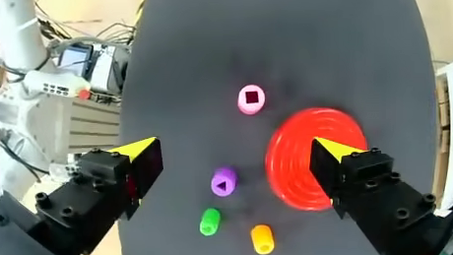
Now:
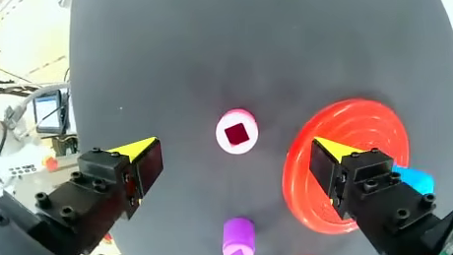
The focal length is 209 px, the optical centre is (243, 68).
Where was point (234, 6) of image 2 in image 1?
[272, 24]
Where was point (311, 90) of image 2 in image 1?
[306, 93]
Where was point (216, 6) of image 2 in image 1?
[260, 21]
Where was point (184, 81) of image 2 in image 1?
[225, 61]
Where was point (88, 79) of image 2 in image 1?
[152, 38]
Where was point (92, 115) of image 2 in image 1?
[146, 63]
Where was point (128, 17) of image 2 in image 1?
[197, 7]
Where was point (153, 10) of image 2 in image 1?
[217, 9]
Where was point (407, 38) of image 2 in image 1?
[389, 82]
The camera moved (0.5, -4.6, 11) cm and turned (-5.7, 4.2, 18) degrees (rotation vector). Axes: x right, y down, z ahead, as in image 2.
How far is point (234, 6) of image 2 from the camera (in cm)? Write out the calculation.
In image 1: (272, 24)
Lens distortion: small
With the camera's turn undone = (272, 24) rotated by (5.7, -4.2, -18) degrees = (239, -2)
Shift in y = -2 - 6 = -8 px, too small to triangulate
Depth: about 24.1 cm
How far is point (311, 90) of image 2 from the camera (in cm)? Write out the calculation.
In image 1: (306, 93)
Lens distortion: small
With the camera's turn undone = (306, 93) rotated by (5.7, -4.2, -18) degrees = (291, 54)
Shift in y = 54 - 90 = -36 px
Pixels from centre = 54 - 68 = -14 px
Depth = (focal length * move down - pixels from centre * move ahead) / shift = (209 * (-4.6) - (-14) * 11) / (-36) = (-961.4 - (-154)) / (-36) = -807.4 / (-36) = 22.4 cm
